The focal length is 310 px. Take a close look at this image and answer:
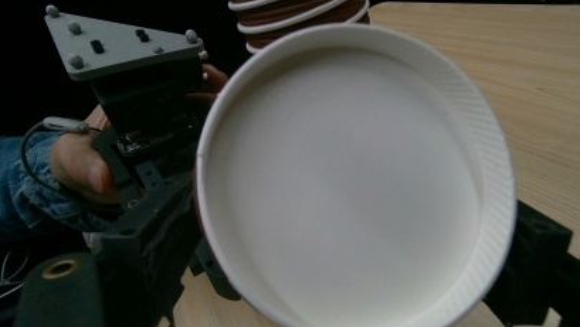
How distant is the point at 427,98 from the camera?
0.265 feet

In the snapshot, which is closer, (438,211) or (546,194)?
(438,211)

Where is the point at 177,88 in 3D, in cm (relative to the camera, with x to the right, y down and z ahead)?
(-6.3, -4.2, 17.3)

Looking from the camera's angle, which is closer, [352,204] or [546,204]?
[352,204]

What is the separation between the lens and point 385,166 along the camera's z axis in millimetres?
78

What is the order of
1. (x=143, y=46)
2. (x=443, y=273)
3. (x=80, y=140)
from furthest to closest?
(x=80, y=140), (x=143, y=46), (x=443, y=273)

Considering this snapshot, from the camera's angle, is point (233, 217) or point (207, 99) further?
point (207, 99)

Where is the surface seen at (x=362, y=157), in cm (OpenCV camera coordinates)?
(1.8, -0.1, 7.8)

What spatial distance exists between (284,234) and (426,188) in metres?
0.037

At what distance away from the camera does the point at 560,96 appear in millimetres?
279

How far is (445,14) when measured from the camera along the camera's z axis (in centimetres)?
49.5

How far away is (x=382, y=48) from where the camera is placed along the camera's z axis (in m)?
0.080

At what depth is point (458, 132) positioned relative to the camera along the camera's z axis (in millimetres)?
78

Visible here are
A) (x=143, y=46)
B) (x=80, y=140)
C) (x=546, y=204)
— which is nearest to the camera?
(x=143, y=46)

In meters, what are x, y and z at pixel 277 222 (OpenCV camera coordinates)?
(-0.003, 0.014, 0.073)

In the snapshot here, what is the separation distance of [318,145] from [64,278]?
0.191 ft

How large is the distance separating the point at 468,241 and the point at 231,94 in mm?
67

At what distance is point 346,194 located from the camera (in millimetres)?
75

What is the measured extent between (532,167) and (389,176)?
22.7 cm

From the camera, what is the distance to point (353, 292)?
7.0cm

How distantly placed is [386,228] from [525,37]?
431 millimetres

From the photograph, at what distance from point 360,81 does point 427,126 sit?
21mm

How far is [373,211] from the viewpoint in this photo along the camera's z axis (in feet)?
0.245
